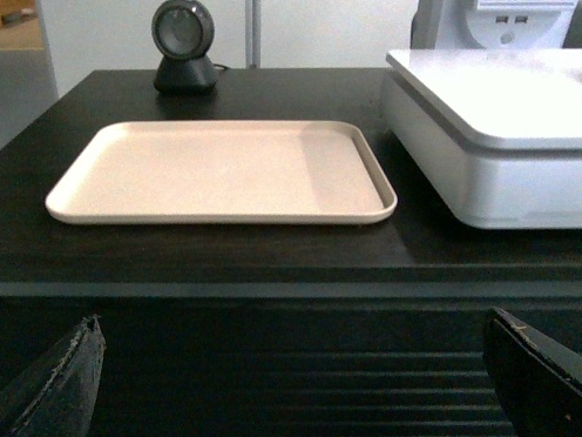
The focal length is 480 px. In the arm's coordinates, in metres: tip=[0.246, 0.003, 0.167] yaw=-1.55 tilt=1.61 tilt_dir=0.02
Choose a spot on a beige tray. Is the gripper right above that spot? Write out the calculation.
Beige tray: at (220, 172)
Where the gripper would land: below the image
Error right in the image ≈ -0.034 m
Error up in the image ≈ 0.365 m
Image right, in the arm's axes = (cos(yaw), sin(yaw)) = (cos(-1.55), sin(-1.55)) = (0.021, -1.000)
Image up, in the arm's axes = (-sin(yaw), cos(yaw)) = (1.000, 0.021)
Move = error right × image right + error up × image up = -0.034 × (0.021, -1.000) + 0.365 × (1.000, 0.021) = (0.364, 0.042) m
Target = tip + move = (0.246, 0.003) + (0.364, 0.042) = (0.610, 0.045) m
Length of the move = √(0.364² + 0.042²) = 0.366 m
Lined up (within 0.02 m)? 0.366 ≥ 0.02, so no
